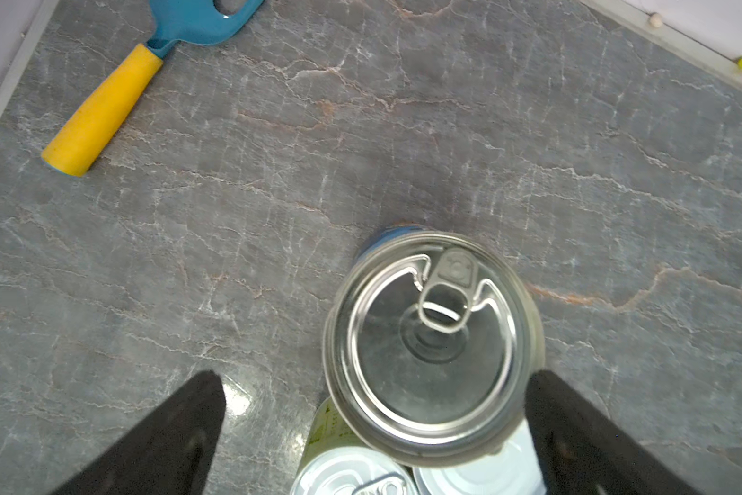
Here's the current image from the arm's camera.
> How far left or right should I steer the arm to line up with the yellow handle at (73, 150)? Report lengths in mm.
206 mm left.
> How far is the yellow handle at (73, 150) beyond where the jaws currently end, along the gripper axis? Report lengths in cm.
15.2 cm.
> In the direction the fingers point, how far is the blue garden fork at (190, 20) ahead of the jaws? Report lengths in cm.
20.3 cm.
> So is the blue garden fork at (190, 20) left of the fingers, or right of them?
Left.
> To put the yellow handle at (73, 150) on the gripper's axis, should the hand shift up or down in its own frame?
Up.
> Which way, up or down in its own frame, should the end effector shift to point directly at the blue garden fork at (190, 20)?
Up.
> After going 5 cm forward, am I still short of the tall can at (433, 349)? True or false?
False.
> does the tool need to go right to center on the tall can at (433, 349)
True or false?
True.
